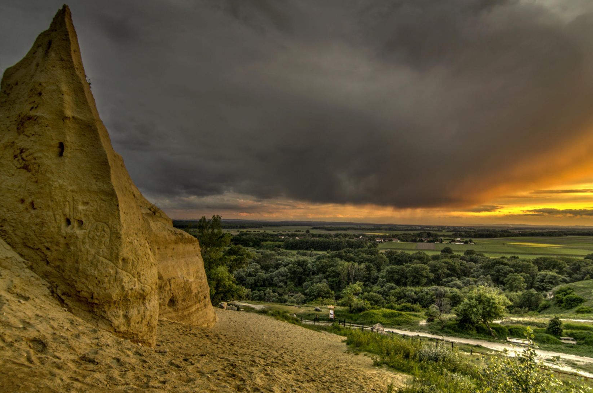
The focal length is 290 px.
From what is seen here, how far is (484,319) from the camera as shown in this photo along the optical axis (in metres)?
26.7

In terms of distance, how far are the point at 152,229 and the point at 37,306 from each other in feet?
21.5

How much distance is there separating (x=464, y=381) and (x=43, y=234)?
41.7 feet

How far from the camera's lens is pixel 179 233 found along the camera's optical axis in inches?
541

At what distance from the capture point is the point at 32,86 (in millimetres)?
7584

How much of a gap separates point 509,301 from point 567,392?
25.1 metres

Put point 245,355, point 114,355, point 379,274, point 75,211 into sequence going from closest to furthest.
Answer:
point 114,355
point 75,211
point 245,355
point 379,274

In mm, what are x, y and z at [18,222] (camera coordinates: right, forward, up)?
(-6222, 6490, -608)

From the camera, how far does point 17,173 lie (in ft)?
22.3

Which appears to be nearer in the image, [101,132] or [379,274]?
[101,132]

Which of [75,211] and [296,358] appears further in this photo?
[296,358]

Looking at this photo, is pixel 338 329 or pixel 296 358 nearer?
pixel 296 358

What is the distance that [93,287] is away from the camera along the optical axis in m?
6.64

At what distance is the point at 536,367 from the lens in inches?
259

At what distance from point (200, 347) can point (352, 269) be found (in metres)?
62.1

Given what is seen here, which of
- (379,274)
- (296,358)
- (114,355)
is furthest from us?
(379,274)

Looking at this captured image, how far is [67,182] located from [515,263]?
286 feet

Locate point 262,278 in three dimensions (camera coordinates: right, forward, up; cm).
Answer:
(-798, 6720, -1977)

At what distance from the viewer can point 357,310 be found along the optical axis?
38.4 m

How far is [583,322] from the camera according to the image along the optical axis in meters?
28.5

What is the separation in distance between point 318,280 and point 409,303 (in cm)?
2576

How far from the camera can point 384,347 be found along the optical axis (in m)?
16.4

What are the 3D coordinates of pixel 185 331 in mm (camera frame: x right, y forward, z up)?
(-4298, 10896, -5283)
